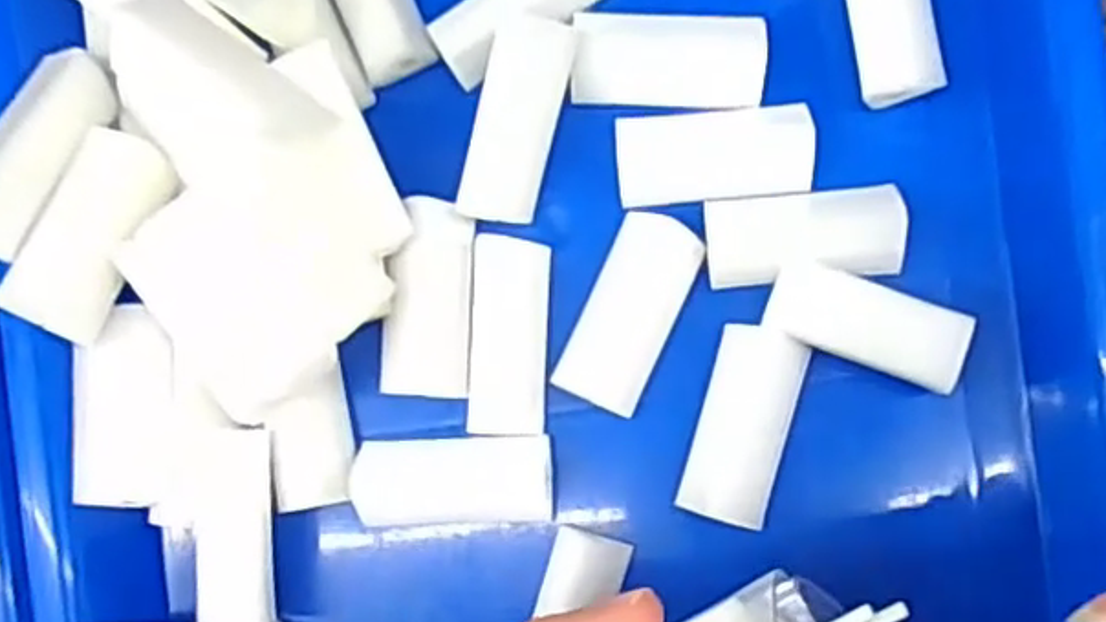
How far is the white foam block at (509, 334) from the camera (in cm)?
25.3
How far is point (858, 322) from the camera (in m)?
0.24
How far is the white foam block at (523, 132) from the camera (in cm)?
24.6
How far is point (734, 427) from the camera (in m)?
0.25
